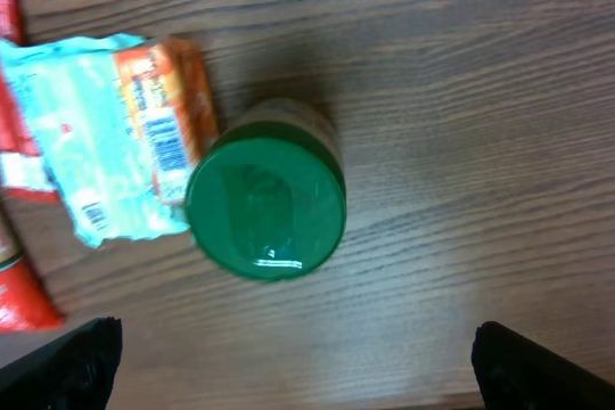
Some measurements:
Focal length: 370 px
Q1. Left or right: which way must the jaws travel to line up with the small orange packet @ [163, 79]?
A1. Left.

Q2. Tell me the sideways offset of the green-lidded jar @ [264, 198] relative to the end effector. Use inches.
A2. 0.5 inches left, roughly.

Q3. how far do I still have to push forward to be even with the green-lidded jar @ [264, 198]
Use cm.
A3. Something like 5.8 centimetres.

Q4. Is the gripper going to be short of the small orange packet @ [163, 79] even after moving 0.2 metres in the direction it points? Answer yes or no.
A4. No.

